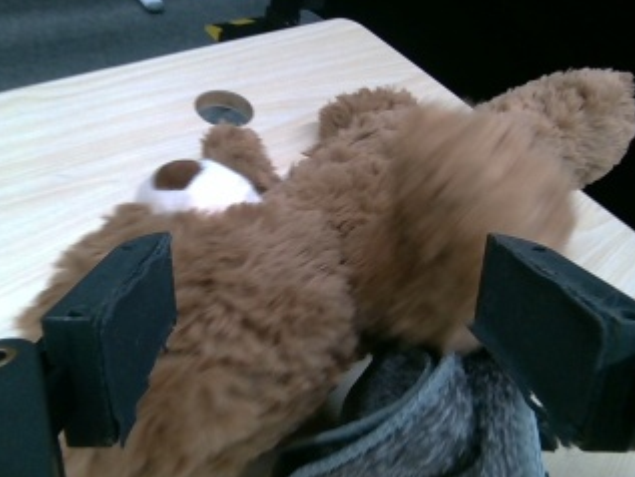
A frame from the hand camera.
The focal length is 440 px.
the spot at pixel 69,337 depth (from camera) (metres)	0.063
farther one between the spot at pixel 89,295 and the spot at pixel 491,445	spot at pixel 491,445
how much farther the spot at pixel 219,35 is than the spot at pixel 311,31 (metres)	1.097
deeper of the spot at pixel 271,253 and the spot at pixel 1,37	spot at pixel 1,37
direct distance the grey cloth located at 435,419–the spot at pixel 1,37 (metres)	1.658
the grey cloth located at 435,419 camera distance (metres)	0.135
